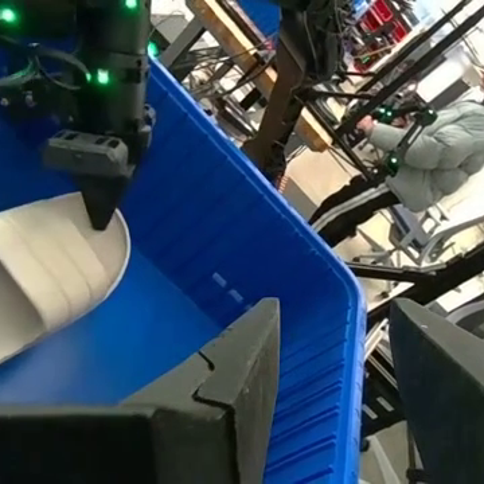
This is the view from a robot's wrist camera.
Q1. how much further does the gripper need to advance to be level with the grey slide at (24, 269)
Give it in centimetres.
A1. The remaining forward travel before the fingers are even with the grey slide is 18.9cm.

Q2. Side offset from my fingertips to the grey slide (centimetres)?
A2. To line the gripper up with the grey slide, it needs to move 21.2cm to the left.

